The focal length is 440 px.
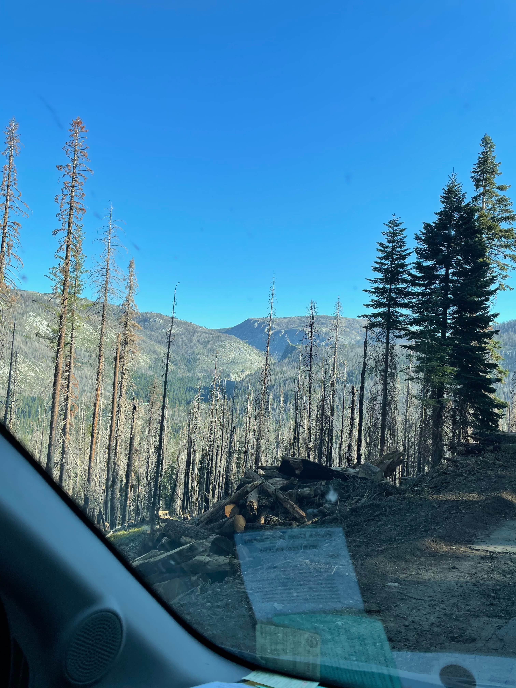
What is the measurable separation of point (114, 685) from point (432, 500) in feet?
39.3

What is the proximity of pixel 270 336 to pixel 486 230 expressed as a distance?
17.8 meters

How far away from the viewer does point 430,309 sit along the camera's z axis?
958 inches

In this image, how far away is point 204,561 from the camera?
746cm

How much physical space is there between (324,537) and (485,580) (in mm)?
3153

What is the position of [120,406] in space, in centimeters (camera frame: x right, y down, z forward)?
(-926, 425, 2973)

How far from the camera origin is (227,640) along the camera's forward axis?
3.48 m

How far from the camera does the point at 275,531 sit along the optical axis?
9.10 meters

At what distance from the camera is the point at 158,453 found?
25.9 metres

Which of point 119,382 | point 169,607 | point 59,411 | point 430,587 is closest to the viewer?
point 169,607

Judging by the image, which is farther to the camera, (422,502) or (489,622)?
(422,502)

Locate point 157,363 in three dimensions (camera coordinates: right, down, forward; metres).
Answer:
(-8.09, 1.59, 35.50)

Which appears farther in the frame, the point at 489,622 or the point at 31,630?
the point at 489,622

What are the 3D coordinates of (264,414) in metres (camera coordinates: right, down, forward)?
(0.50, 5.78, 36.31)

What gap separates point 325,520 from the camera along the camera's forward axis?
11367 mm

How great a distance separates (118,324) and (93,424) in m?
6.74

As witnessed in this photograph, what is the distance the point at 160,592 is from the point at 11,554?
1446 millimetres

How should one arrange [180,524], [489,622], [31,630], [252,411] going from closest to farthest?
[31,630], [489,622], [180,524], [252,411]

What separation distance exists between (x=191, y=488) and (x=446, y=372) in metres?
38.9

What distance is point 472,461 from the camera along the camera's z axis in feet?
52.9

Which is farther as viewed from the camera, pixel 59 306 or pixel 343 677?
pixel 59 306

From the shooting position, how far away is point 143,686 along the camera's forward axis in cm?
201

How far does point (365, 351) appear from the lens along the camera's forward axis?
3241 cm
